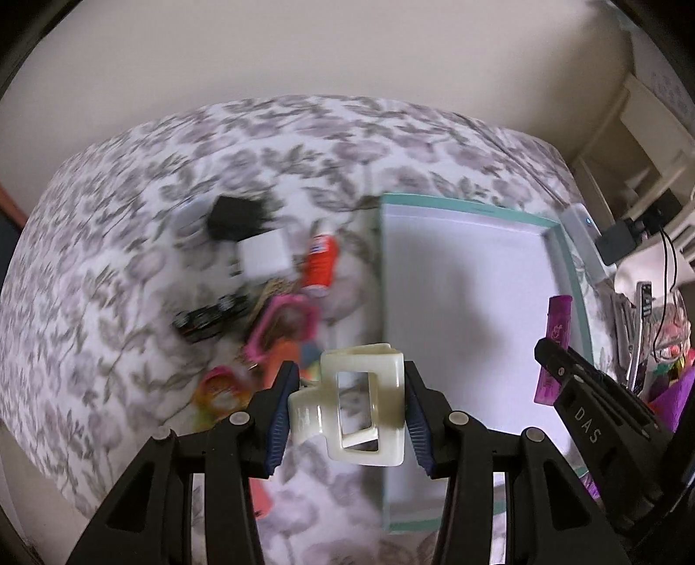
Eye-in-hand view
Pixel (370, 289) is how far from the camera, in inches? About 9.4 in.
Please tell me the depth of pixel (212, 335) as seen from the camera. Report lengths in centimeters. The depth is 20.0 cm.
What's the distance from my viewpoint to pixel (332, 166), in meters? 0.299 m from the camera.
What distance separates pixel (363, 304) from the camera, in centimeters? Pixel (363, 304) sits about 23.3 cm away.
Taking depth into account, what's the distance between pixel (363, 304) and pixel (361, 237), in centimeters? approx 6.8 cm
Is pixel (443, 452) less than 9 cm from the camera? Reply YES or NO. YES
